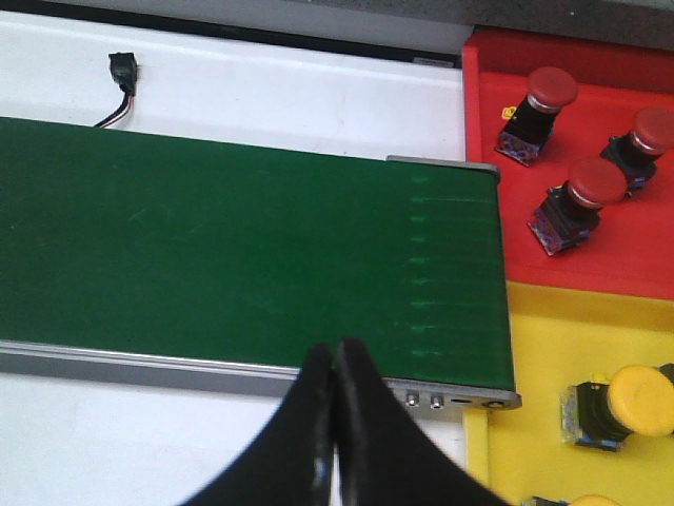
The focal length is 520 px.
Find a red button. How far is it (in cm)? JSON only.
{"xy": [553, 86], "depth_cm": 38.4}
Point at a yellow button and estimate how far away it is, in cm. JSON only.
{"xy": [639, 390], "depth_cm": 28.3}
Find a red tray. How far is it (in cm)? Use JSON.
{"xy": [626, 258], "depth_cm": 40.5}
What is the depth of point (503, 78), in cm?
49.4
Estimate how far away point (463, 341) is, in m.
0.296
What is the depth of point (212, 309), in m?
0.294
